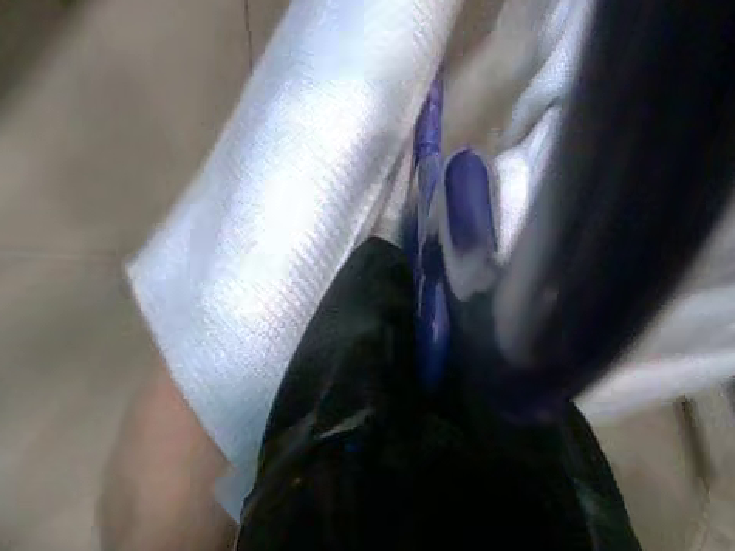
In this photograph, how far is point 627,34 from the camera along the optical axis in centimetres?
8.2

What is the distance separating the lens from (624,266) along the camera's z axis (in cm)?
8.9

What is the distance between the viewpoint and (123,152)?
3.010 feet

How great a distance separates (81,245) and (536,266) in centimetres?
88.1

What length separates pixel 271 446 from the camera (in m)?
0.062

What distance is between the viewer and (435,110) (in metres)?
0.103

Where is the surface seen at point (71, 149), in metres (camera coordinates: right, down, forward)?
(-0.432, -0.184, 0.894)

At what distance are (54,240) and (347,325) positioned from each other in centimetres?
89.4

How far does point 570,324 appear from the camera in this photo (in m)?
0.089

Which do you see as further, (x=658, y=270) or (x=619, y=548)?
(x=658, y=270)

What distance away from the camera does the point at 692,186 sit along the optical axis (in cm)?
8.2

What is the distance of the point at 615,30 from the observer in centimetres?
8.3

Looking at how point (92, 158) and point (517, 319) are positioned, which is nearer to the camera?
point (517, 319)

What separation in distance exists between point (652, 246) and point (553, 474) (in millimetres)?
39

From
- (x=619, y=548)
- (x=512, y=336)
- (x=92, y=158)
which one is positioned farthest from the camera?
(x=92, y=158)

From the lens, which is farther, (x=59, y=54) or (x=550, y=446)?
(x=59, y=54)

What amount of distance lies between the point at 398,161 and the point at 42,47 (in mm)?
1015

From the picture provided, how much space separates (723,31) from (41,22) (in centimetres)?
107.6

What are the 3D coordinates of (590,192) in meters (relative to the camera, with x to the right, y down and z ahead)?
(0.033, -0.012, 0.091)

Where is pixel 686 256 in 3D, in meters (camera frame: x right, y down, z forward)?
(0.048, -0.003, 0.094)

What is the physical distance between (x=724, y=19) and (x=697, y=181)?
0.067ft

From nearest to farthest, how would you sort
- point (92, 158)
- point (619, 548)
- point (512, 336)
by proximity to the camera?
point (619, 548), point (512, 336), point (92, 158)

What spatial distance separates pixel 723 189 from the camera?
0.299ft
